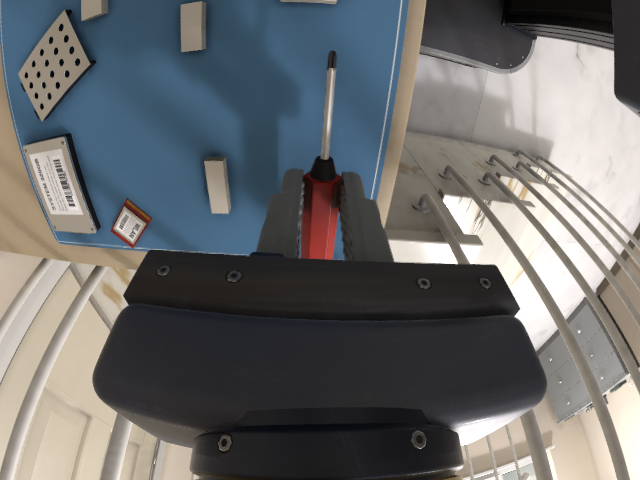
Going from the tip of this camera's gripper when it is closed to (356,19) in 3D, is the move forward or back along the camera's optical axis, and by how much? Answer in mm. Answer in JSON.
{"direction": "back", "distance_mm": 25}

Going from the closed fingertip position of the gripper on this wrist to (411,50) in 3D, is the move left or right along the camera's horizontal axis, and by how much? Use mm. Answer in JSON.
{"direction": "right", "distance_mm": 59}

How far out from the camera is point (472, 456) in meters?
1.618

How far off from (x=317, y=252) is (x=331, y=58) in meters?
0.107

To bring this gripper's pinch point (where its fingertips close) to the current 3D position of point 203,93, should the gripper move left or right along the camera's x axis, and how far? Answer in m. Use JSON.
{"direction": "left", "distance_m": 0.078}

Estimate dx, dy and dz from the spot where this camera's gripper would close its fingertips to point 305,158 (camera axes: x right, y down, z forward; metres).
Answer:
(-0.011, -0.026, 0.034)

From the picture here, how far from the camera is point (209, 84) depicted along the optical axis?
0.159m

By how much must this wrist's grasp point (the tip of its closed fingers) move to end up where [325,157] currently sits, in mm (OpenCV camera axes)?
(2, -11, -20)

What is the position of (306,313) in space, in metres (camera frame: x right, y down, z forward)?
(-0.003, 0.017, 0.065)

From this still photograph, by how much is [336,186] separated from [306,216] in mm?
25

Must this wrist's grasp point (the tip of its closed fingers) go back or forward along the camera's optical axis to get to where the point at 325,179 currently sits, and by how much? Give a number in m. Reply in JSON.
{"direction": "back", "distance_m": 0.018}

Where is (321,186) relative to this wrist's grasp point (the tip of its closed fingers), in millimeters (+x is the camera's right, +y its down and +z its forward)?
(0, 4, -18)

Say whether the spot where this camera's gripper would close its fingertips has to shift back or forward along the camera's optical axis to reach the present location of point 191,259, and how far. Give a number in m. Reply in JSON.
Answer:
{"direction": "back", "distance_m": 0.086}

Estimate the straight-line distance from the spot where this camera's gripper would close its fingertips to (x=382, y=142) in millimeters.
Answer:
61

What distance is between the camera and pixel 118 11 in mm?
116

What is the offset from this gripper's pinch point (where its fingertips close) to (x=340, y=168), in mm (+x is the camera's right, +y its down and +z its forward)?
(14, -20, 39)

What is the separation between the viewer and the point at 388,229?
453mm

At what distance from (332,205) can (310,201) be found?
0.012 meters

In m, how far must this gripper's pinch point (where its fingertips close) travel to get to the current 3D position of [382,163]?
0.061

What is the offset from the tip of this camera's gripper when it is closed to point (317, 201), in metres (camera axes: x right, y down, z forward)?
(-0.002, 0.011, -0.012)
